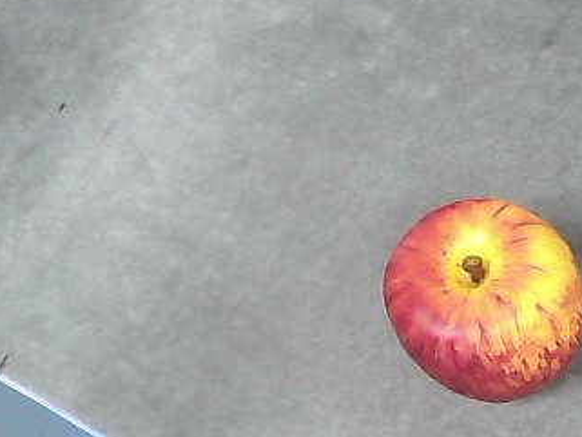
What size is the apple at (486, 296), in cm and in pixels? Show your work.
Physical span ~ 7.4 cm
Edges: (415, 224), (561, 371)
Apparent span = sqrt((561 - 415)**2 + (371 - 224)**2) = 207 px
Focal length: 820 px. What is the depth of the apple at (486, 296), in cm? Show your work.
Distance from the camera = focal length * physical span / apparent span = 820 * 7.4 / 207 = 29.3 cm
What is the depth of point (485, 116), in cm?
37.7
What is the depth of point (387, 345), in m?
0.357
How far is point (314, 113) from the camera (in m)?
0.415
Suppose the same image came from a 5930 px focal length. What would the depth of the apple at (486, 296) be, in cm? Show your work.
Distance from the camera = focal length * physical span / apparent span = 5930 * 7.4 / 207 = 212.0 cm
